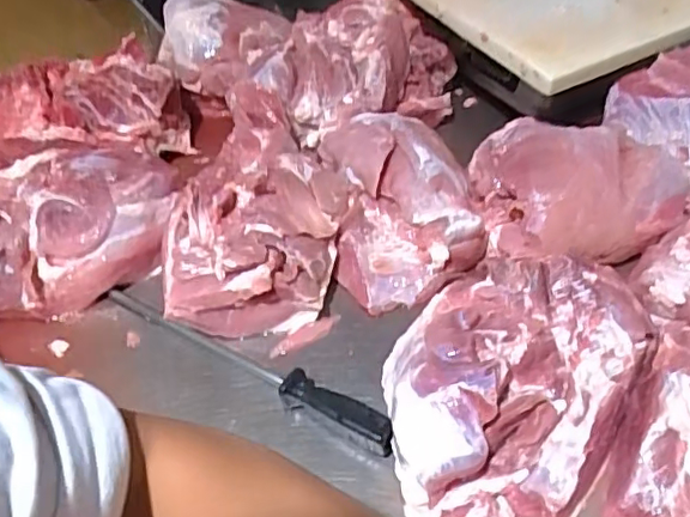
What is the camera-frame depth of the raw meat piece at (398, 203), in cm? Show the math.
Edge pixels: (379, 112), (379, 314)
Physical span across the view ≈ 23.2 cm
Apparent span = 314 − 112 = 202 px
Focal length ≈ 680 px
Distance = focal length × physical span / apparent span = 680 × 23.2 / 202 = 78.1 cm
